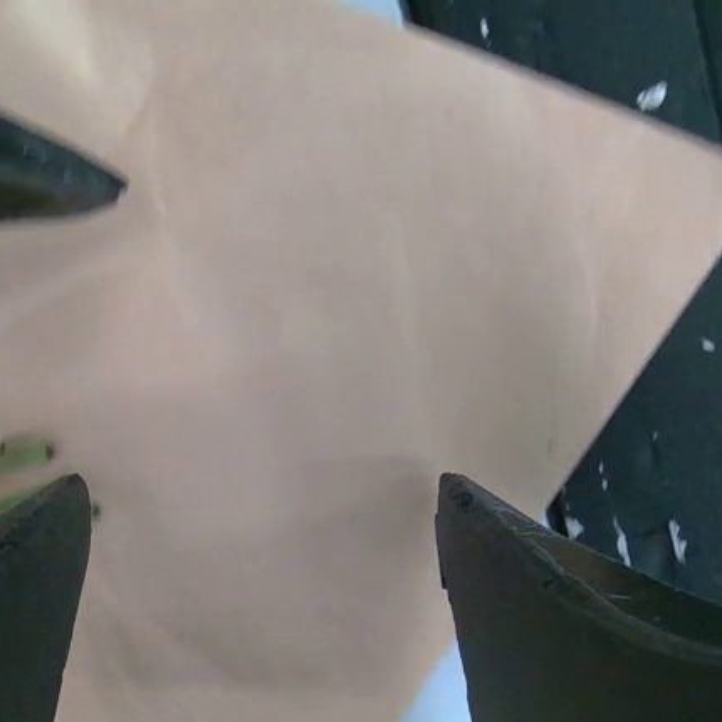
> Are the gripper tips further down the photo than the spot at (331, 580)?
No
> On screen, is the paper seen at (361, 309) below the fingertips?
No
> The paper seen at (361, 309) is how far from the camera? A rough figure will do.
151 mm
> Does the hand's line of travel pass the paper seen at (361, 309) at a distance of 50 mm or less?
Yes
